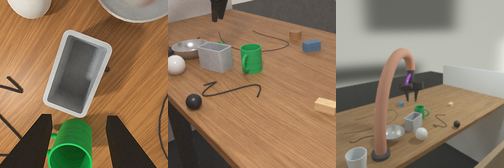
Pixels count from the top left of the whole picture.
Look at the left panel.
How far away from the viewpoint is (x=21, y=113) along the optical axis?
0.291 m

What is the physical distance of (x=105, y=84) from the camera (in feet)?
0.881

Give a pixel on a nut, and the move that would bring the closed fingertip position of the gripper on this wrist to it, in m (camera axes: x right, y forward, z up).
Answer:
(108,69), offset (0.048, 0.148, 0.055)

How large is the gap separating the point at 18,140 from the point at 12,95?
10.5 centimetres

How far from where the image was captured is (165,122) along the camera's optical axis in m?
0.279

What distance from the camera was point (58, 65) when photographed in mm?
193

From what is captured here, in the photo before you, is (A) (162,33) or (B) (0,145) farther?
(B) (0,145)

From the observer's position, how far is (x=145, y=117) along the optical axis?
279 millimetres

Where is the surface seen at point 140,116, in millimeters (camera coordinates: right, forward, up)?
(110, 278, -62)

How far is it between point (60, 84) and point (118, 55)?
0.121 m

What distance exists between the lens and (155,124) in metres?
0.281

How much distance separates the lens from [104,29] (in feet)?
0.811

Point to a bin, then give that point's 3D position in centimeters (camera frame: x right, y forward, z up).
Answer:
(76, 73), at (-1.4, 26.3, 2.0)

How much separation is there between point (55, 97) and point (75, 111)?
0.044 m

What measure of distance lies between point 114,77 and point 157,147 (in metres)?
0.170

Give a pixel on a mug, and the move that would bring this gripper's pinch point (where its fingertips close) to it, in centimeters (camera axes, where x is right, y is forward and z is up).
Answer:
(71, 153), offset (-2.1, 17.1, -11.1)

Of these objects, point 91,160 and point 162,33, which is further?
point 162,33

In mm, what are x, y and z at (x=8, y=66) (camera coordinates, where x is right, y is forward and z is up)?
(-149, 270, 35)

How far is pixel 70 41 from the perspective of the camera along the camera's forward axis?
21.8cm
